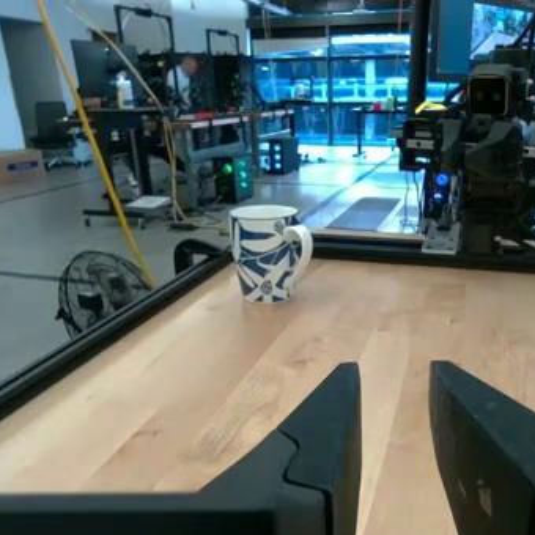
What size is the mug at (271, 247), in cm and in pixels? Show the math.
Actual size ≈ 11.6 cm
Edges: (268, 206), (277, 301)
Size in the image = √((277 - 268)² + (301 - 206)²) = 95 px
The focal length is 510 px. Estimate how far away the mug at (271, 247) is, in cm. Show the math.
Distance = focal length × actual size / size in the image = 510 × 11.6 / 95 = 62.3 cm
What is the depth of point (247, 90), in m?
4.547
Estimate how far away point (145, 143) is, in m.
3.946
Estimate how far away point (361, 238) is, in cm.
86.8
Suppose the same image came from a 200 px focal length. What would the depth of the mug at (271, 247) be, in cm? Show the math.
Distance = focal length × actual size / size in the image = 200 × 11.6 / 95 = 24.4 cm
